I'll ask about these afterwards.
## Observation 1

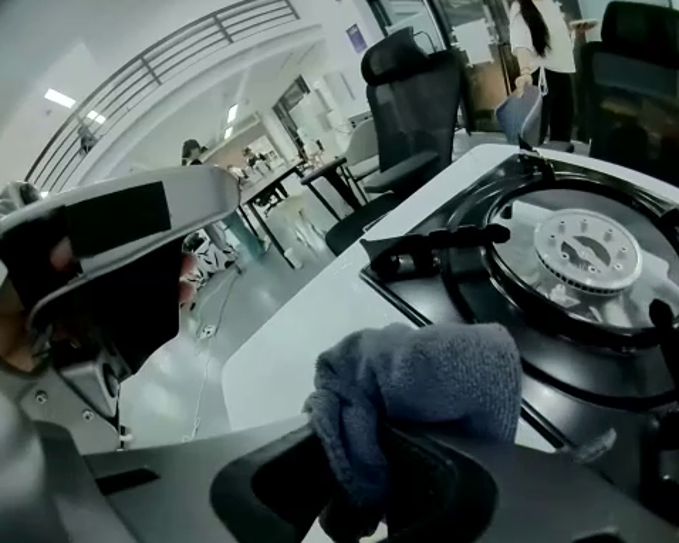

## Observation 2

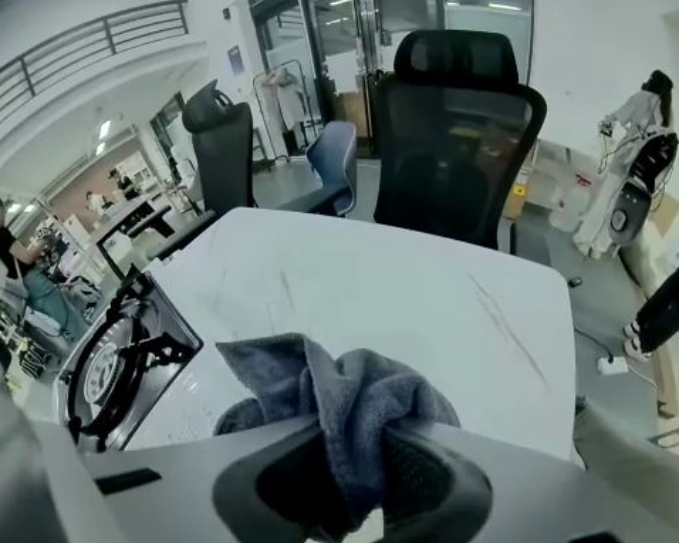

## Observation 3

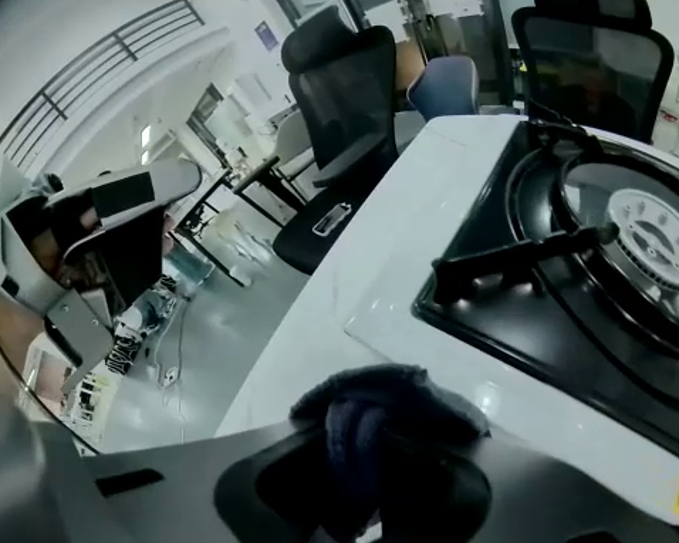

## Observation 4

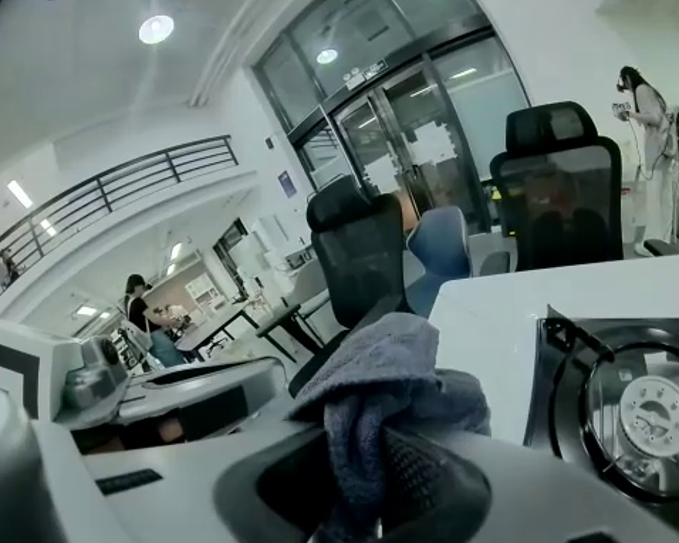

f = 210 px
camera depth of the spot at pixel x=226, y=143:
4.043 m.
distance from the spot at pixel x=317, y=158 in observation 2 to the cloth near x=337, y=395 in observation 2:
1.351 m.
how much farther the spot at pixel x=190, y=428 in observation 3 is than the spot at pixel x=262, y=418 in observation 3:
1.034 m.
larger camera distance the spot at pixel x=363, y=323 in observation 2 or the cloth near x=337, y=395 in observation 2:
The spot at pixel x=363, y=323 in observation 2.
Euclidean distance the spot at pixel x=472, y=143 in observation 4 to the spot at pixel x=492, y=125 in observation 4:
0.328 m.
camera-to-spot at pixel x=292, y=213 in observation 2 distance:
0.439 m.
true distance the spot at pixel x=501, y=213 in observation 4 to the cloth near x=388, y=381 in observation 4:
2.971 m.
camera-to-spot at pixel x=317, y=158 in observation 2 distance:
1.221 m.
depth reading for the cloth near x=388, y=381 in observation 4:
0.084 m.
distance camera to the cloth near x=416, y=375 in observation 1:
0.072 m.
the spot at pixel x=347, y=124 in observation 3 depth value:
0.759 m.
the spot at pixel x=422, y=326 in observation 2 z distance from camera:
0.207 m.
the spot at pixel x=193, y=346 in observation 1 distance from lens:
2.104 m.
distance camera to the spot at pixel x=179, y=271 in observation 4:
5.146 m.
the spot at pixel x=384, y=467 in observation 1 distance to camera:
0.069 m.
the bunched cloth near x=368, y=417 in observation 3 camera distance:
0.081 m.
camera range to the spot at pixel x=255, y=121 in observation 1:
5.108 m.
